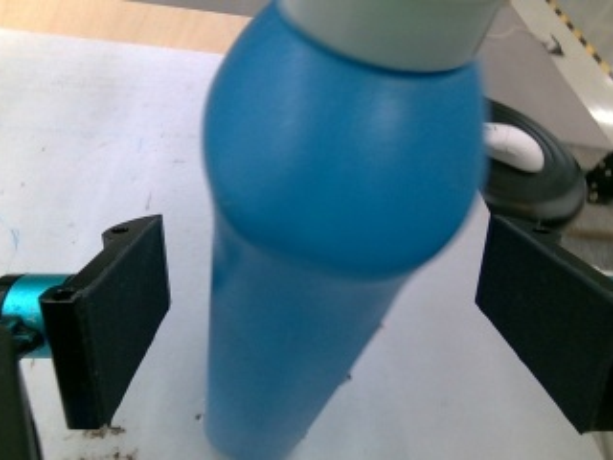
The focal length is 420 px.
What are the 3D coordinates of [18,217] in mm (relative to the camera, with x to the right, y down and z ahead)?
(-164, -7, 228)

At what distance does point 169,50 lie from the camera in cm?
35.7

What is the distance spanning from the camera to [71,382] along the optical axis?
6.9 centimetres

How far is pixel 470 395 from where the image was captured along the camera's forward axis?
21.7 cm

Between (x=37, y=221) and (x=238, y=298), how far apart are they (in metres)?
0.201

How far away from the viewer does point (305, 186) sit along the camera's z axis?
6.5 centimetres

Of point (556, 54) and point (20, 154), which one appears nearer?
point (20, 154)

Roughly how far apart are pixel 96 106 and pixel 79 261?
137 mm

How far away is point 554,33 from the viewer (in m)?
1.973

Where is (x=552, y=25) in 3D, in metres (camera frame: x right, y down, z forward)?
(1.164, -0.967, 2.010)

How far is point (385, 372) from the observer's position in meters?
0.216

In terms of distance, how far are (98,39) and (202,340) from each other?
0.293 m

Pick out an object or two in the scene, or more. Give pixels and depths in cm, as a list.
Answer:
- blue bottle (332, 221): 6.6 cm

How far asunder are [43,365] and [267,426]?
12.0 centimetres

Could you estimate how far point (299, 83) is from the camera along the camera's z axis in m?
0.064

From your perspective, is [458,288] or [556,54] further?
[556,54]

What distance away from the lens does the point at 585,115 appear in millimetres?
1512

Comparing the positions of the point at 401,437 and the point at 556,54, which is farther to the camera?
the point at 556,54
